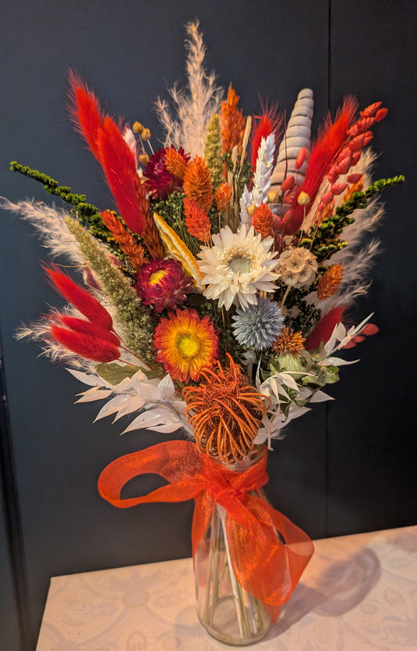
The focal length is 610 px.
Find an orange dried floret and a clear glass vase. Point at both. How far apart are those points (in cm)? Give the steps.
Orange dried floret: at (225, 412), depth ≈ 47.8 cm
Clear glass vase: at (224, 584), depth ≈ 56.8 cm
Difference across the image ≈ 17.3 cm
Depth difference = 56.8 − 47.8 = 9.0 cm
Total distance = √(difference across the image² + depth difference²) = √(17.3² + 9.0²) = 19.5 cm
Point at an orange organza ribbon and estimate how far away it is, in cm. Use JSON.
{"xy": [239, 506], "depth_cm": 52.4}
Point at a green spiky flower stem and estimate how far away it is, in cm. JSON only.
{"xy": [119, 296], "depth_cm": 47.3}
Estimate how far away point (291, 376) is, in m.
0.471
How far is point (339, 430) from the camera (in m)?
0.713
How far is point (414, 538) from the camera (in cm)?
71.7
